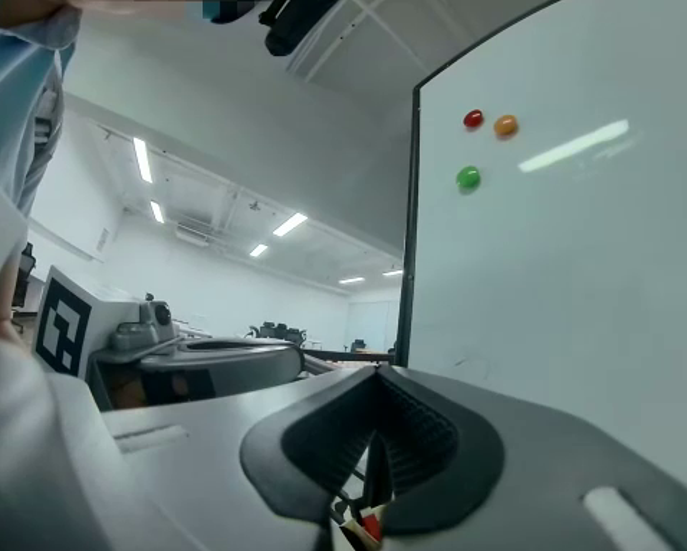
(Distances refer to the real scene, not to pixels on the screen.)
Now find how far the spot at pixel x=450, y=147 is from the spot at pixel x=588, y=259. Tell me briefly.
Estimated: 0.231 metres.
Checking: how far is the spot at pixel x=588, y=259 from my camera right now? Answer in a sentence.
The camera is 0.099 metres from the spot at pixel x=588, y=259.
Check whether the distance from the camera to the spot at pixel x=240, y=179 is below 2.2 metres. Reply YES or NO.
YES
